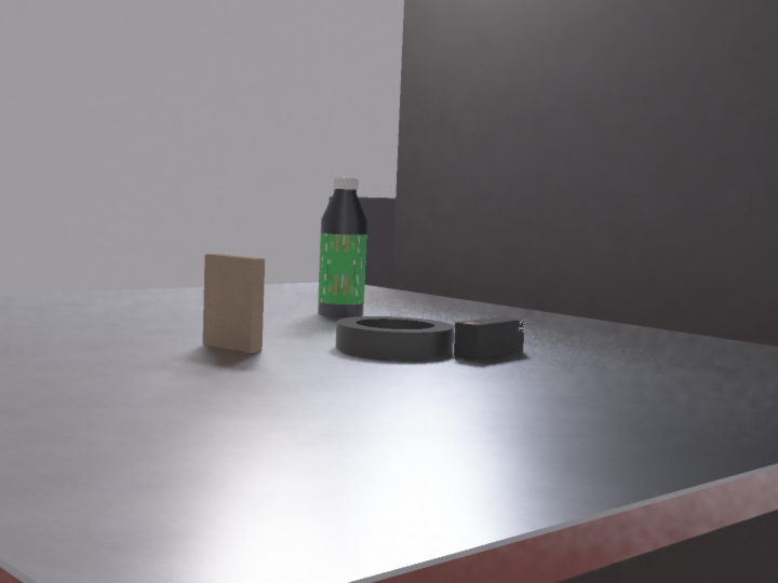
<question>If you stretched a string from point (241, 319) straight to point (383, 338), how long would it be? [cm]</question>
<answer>around 12.9 cm</answer>
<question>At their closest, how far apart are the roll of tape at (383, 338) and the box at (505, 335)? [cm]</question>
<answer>around 0.6 cm</answer>
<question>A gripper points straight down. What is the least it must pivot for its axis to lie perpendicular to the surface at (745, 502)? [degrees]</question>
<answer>around 90 degrees</answer>
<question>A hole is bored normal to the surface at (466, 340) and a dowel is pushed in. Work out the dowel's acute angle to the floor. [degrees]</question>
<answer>around 0 degrees</answer>
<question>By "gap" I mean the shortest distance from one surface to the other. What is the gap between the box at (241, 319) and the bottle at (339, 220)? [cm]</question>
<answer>around 26.1 cm</answer>
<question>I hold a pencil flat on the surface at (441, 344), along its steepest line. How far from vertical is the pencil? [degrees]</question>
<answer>around 0 degrees</answer>
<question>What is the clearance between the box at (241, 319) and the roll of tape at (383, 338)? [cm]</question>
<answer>around 7.6 cm</answer>
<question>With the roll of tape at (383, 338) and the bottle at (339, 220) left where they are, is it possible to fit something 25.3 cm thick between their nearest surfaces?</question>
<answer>no</answer>
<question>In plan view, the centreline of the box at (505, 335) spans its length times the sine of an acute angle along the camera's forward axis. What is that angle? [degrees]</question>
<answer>around 50 degrees</answer>
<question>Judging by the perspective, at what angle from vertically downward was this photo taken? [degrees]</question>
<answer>around 84 degrees</answer>
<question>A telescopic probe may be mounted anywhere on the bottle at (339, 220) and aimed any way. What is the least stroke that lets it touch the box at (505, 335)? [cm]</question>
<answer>around 25.0 cm</answer>
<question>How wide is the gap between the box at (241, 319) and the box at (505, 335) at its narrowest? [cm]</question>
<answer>around 17.7 cm</answer>
